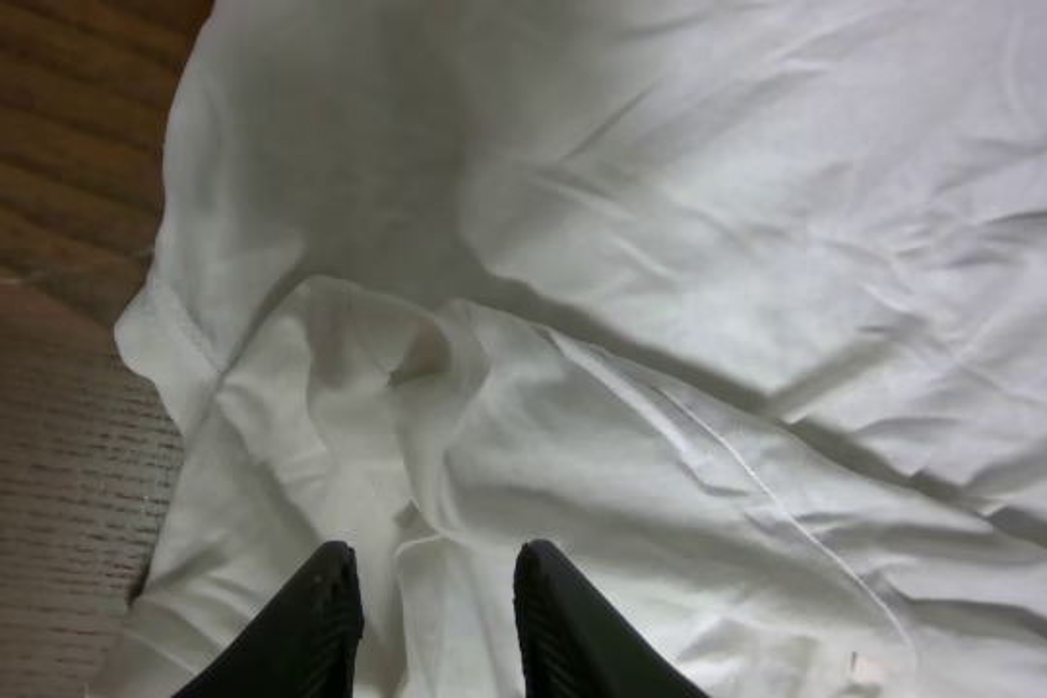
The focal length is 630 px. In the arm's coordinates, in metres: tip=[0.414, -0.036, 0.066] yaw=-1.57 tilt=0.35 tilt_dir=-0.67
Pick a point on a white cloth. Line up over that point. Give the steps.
White cloth: at (729, 185)
Going straight down, the gripper lands at: (375, 426)
Error right in the picture ≈ 0.100 m
Error up in the picture ≈ 0.064 m
Picture right, in the arm's axes = (cos(yaw), sin(yaw)) = (cos(-1.57), sin(-1.57)) = (0.001, -1.000)
Picture up, in the arm's axes = (-sin(yaw), cos(yaw)) = (1.000, 0.001)
Move = error right × picture right + error up × picture up = 0.100 × (0.001, -1.000) + 0.064 × (1.000, 0.001) = (0.064, -0.100) m
Target = tip + move = (0.414, -0.036) + (0.064, -0.100) = (0.478, -0.136) m
Length of the move = √(0.064² + (-0.100)²) = 0.119 m
Lined up already (within 0.02 m)? 0.119 ≥ 0.02, so no
